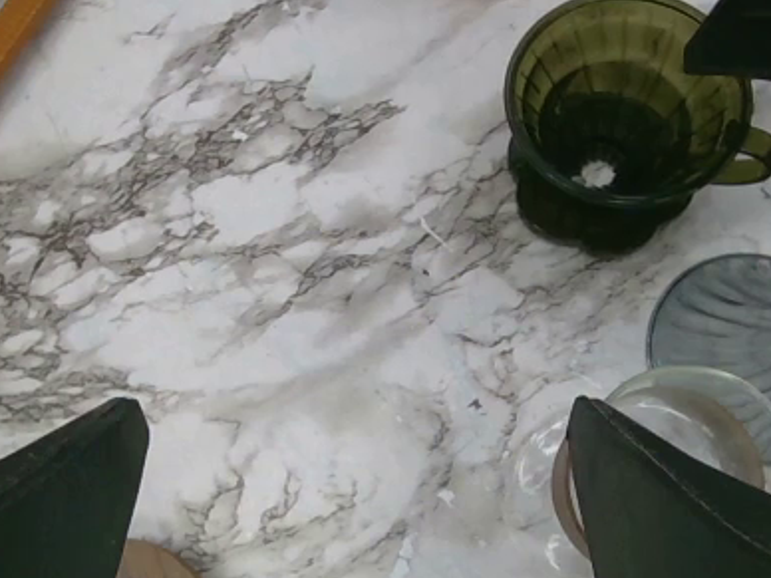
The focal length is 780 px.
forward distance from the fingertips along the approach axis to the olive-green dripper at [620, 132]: 9.9in
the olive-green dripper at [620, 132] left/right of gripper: right
